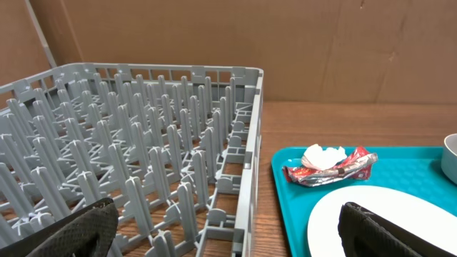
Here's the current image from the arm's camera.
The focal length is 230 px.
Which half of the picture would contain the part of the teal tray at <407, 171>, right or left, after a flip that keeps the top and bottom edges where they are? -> left
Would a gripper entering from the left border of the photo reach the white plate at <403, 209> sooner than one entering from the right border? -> no
